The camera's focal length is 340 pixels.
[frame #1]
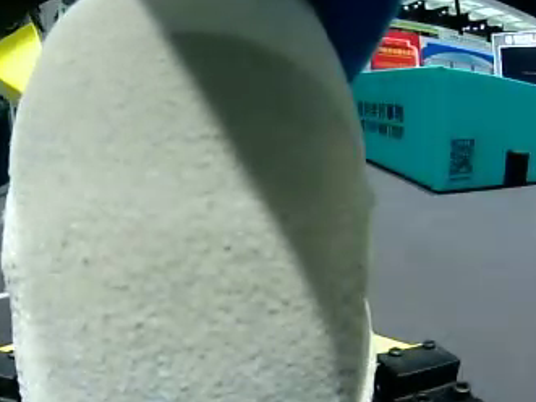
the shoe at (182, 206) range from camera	4.5 cm
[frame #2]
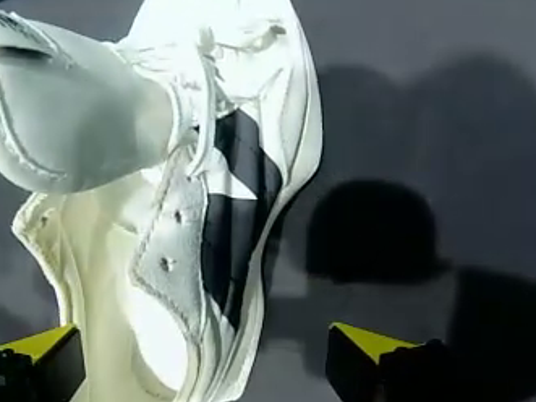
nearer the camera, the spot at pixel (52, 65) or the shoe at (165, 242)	The spot at pixel (52, 65)
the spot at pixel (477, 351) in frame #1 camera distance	12.9 cm
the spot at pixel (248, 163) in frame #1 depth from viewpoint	4.8 cm
